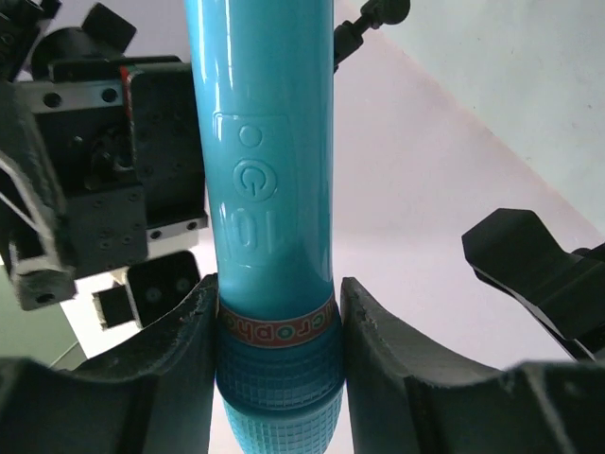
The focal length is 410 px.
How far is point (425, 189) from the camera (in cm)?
73.2
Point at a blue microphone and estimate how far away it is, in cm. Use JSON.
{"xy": [262, 40], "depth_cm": 8.5}
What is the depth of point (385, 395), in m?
0.070
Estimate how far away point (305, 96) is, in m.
0.091
